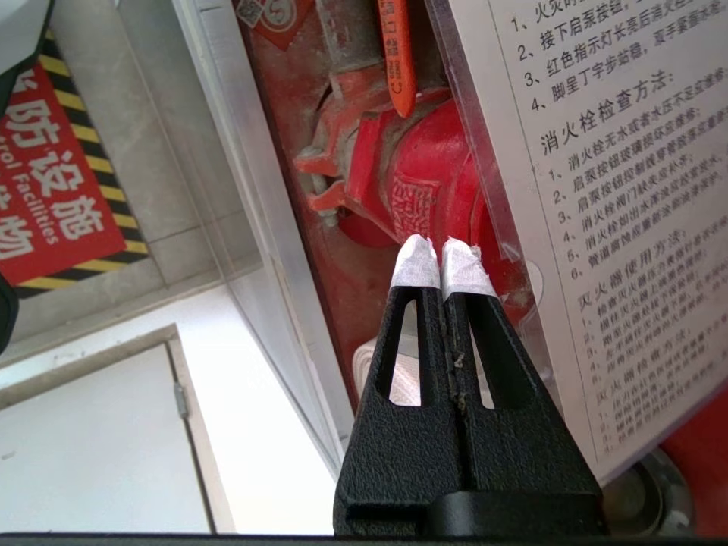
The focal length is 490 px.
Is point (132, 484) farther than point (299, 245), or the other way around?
point (132, 484)

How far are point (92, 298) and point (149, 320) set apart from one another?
25.5 cm

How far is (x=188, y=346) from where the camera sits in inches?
43.45

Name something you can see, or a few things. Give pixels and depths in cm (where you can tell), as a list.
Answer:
- red hydrant valve (409, 183): 22.5 cm
- glossy clear plastic sleeve (674, 197)
- inspection card (666, 228)

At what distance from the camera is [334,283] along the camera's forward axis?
0.415 m

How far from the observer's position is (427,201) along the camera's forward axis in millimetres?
215

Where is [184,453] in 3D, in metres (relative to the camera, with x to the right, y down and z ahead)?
(-0.304, 0.308, 0.852)

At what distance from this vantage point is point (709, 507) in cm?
29.5

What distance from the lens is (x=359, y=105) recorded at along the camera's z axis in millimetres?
318

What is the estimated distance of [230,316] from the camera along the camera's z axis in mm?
1182

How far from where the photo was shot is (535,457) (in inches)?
2.90

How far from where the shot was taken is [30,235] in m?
1.331

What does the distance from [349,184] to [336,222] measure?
0.062 metres

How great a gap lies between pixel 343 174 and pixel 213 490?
58.4 cm

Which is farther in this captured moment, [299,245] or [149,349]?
[149,349]

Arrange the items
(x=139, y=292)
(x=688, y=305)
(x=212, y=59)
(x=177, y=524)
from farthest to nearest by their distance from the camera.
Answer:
(x=139, y=292)
(x=177, y=524)
(x=212, y=59)
(x=688, y=305)

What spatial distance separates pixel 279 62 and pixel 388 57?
0.150 m

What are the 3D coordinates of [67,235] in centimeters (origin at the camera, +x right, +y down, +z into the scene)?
(-78.7, -10.0, 135.6)
